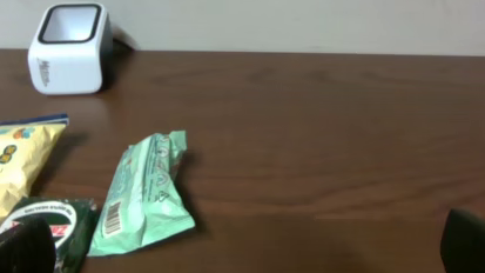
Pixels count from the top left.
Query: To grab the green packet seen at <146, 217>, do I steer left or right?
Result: Left.
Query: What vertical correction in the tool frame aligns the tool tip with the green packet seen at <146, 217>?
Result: 0.115 m down.
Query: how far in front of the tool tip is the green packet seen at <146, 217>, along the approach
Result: 0.149 m.
